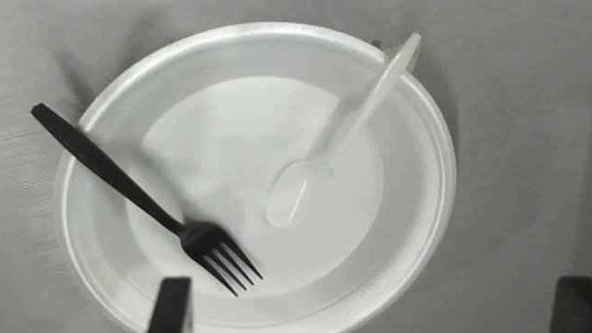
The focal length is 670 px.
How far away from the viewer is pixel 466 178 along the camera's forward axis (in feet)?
1.396

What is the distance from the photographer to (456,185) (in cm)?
39.0

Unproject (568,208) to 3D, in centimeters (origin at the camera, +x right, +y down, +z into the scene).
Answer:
(17.8, 2.9, 45.3)

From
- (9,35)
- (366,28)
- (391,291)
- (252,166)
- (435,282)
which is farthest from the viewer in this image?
(435,282)

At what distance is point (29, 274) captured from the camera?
396mm

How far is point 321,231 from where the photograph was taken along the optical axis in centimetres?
41.9

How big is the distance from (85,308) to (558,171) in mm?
314

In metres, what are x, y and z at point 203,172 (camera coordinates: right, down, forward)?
(-0.054, 0.004, 0.384)

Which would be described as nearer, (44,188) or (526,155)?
(44,188)

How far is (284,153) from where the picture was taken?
38.6 centimetres

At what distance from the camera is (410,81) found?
349 millimetres

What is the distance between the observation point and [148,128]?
1.186ft

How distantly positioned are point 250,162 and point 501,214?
17.3 centimetres

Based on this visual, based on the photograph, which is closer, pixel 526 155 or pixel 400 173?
pixel 400 173

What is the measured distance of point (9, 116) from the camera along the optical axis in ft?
1.128

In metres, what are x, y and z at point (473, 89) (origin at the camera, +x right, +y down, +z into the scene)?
(0.100, -0.043, 0.394)

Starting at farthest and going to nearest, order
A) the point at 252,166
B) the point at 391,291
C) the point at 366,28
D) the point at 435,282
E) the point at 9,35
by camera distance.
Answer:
the point at 435,282 > the point at 391,291 > the point at 252,166 > the point at 366,28 > the point at 9,35

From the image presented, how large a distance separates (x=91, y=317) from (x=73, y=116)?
0.478 feet

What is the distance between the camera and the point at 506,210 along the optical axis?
0.444 m

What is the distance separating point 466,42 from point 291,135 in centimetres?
10.7

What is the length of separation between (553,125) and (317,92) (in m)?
0.151

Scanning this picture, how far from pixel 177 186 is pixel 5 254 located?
113 mm

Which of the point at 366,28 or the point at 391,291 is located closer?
the point at 366,28
